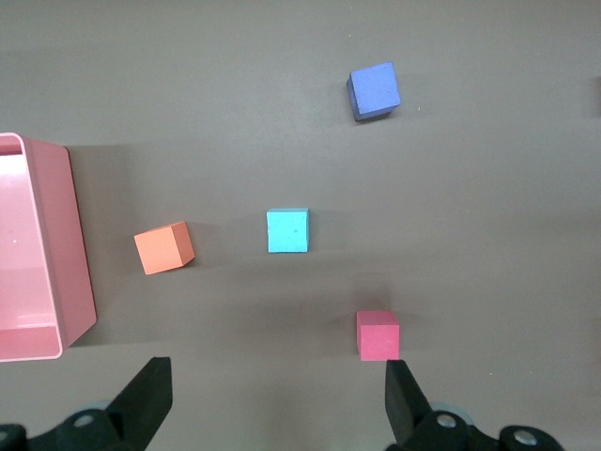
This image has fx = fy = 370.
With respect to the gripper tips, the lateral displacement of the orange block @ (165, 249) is 19 centimetres left.
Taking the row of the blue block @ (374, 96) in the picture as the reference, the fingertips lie below it.
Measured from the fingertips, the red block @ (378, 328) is 42 centimetres away.
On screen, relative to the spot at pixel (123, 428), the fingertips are higher.
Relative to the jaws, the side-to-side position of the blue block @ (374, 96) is 11 centimetres right.
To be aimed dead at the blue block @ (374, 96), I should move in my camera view up.
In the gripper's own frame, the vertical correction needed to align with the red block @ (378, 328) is 12 centimetres down.
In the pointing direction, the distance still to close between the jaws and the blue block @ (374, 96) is 36 centimetres.
